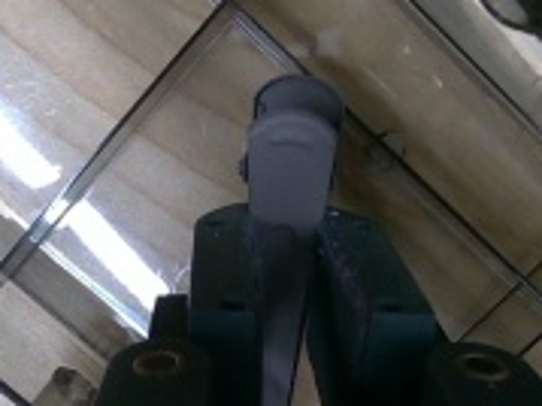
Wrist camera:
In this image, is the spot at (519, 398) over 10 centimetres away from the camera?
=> No.
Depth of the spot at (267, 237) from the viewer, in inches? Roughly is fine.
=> 4 inches.
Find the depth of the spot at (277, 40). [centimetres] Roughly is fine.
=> 12 centimetres.
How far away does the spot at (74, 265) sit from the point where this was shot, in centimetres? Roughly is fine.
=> 12 centimetres.
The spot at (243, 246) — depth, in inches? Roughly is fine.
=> 3 inches.
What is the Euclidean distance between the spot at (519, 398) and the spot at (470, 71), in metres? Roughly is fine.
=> 0.07 metres.
